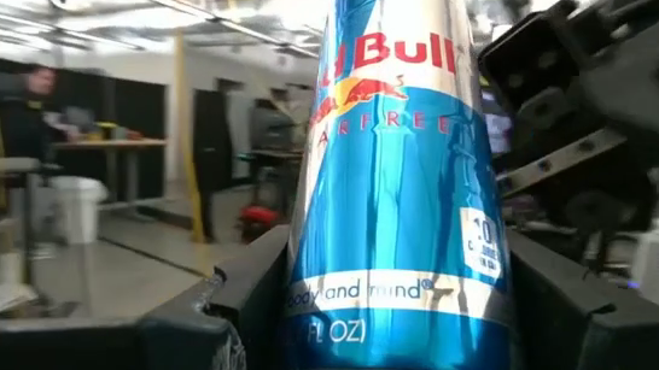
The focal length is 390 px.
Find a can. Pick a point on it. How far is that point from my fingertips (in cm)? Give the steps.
Where the fingertips would meet: at (387, 249), depth ~ 11.0 cm
Can: at (400, 309), depth ~ 7.1 cm
Ahead = object depth - fingertip depth = 7.1 - 11.0 = -3.9 cm
Right of the fingertips ~ -0.1 cm
Down from the fingertips ~ 0.4 cm
Straight-line distance = sqrt(ahead**2 + right**2 + down**2) = sqrt((-3.9)**2 + (-0.1)**2 + 0.4**2) = 3.9 cm
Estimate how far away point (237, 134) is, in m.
4.752
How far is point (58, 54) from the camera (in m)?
4.060
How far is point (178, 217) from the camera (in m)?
4.547
